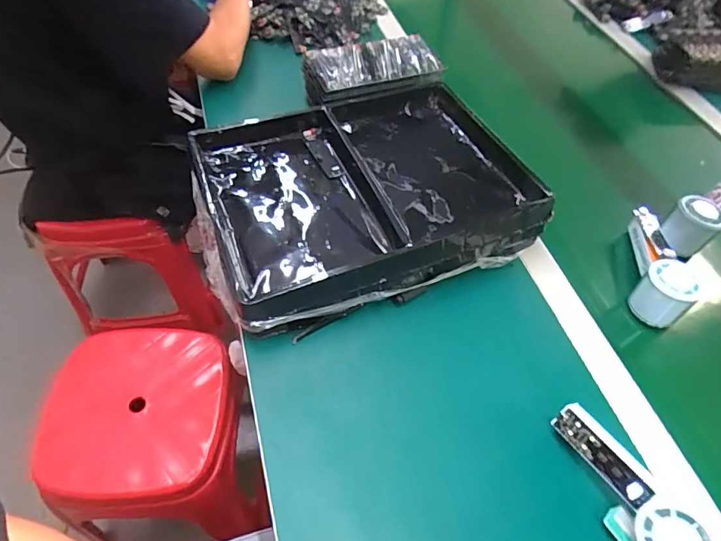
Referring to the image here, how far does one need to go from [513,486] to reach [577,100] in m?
1.587

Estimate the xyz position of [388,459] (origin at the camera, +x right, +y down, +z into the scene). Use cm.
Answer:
(2.6, 17.8, 45.3)

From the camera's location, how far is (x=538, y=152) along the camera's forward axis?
1.858 m

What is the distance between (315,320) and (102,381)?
1.578ft

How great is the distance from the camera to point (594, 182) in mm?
1684

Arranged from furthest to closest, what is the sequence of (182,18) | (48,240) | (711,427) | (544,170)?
1. (544,170)
2. (711,427)
3. (48,240)
4. (182,18)

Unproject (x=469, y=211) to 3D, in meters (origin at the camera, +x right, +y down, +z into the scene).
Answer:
(0.129, -0.070, 0.563)

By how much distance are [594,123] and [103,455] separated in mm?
1693

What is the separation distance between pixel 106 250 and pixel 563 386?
2.992 ft

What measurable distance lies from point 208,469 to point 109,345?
0.893 ft

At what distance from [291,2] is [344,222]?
23.56 inches

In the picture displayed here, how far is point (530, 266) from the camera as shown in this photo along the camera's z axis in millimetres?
595

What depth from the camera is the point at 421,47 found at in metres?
0.740

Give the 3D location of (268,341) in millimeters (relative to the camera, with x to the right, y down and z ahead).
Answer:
(-96, 74, 497)

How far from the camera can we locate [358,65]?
0.686 meters

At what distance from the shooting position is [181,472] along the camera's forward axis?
702 mm

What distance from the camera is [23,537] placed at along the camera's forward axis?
34.9 cm

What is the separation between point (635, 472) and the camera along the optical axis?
1.345 feet

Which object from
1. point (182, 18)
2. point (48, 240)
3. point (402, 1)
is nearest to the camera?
point (182, 18)

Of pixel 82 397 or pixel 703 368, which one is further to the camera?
pixel 703 368

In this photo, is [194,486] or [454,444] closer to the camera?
[454,444]

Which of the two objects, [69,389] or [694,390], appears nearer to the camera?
[69,389]

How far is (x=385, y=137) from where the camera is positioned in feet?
2.211
